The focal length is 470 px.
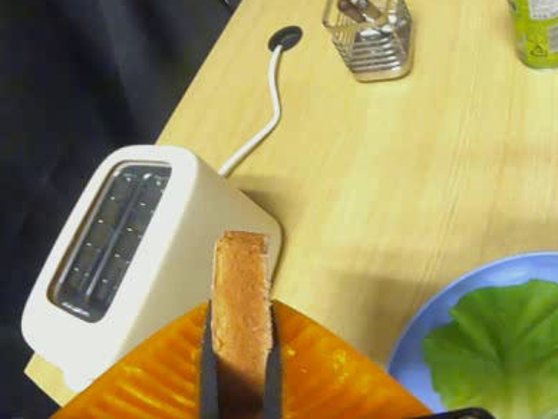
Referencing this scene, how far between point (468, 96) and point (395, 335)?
0.280 m

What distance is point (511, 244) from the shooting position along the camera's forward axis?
0.368 meters

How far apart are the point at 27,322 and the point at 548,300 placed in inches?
15.86

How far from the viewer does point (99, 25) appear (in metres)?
0.906

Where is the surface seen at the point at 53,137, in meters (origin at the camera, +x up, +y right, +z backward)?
(0.161, -0.478, -0.909)

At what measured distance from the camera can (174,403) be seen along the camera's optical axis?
0.094 m

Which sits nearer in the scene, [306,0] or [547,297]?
[547,297]

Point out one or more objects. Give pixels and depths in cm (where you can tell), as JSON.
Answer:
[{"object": "wooden table", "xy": [531, 170], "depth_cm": 38.4}, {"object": "wire holder", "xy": [369, 25]}, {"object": "white toaster", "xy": [136, 256], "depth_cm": 31.9}]

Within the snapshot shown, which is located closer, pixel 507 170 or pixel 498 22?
pixel 507 170

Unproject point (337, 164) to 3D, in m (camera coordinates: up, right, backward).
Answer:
(0.054, 0.063, -0.500)

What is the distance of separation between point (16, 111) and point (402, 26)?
76.4 cm

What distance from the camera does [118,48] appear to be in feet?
3.131

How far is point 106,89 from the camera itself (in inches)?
38.52

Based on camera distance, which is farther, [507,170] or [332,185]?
[332,185]

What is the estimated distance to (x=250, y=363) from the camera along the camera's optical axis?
4.65 inches

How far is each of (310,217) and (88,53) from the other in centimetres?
74.5

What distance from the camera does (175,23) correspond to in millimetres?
984

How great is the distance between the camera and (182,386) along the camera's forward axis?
10.2 cm
